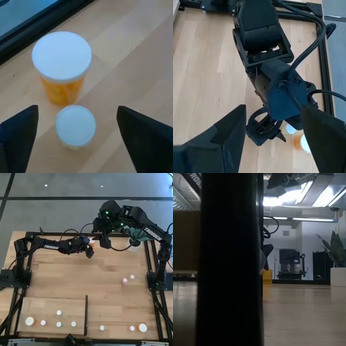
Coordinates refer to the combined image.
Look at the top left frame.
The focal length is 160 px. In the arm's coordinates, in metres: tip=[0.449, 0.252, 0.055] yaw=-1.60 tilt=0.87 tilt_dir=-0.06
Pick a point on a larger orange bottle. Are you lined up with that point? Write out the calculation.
Larger orange bottle: pixel (62, 65)
Where the gripper would land if it went straight down: (77, 114)
Gap right in the image ≈ -0.011 m
Gap up in the image ≈ 0.035 m
Image right, in the arm's axes = (cos(yaw), sin(yaw)) = (cos(-1.60), sin(-1.60)) = (-0.029, -1.000)
Image up, in the arm's axes = (-sin(yaw), cos(yaw)) = (1.000, -0.029)
Move = gap right · image right + gap up · image up = -0.011 · (-0.029, -1.000) + 0.035 · (1.000, -0.029) = (0.035, 0.010) m
New position = tip + move = (0.449, 0.252) + (0.035, 0.010) = (0.484, 0.262) m
Length of the move = √(0.035² + 0.010²) = 0.036 m
Lined up (within 0.02 m)? 0.036 ≥ 0.02, so no
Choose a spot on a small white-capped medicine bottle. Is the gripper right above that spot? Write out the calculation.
Small white-capped medicine bottle: pixel (75, 127)
Where the gripper would land if it went straight down: (77, 114)
Gap right in the image ≈ -0.003 m
Gap up in the image ≈ -0.010 m
Image right, in the arm's axes = (cos(yaw), sin(yaw)) = (cos(-1.60), sin(-1.60)) = (-0.029, -1.000)
Image up, in the arm's axes = (-sin(yaw), cos(yaw)) = (1.000, -0.029)
Move = gap right · image right + gap up · image up = -0.003 · (-0.029, -1.000) + (-0.010) · (1.000, -0.029) = (-0.010, 0.003) m
New position = tip + move = (0.449, 0.252) + (-0.010, 0.003) = (0.439, 0.255) m
Length of the move = √((-0.010)² + 0.003²) = 0.010 m
Lined up (within 0.02 m)? 0.010 < 0.02, so yes
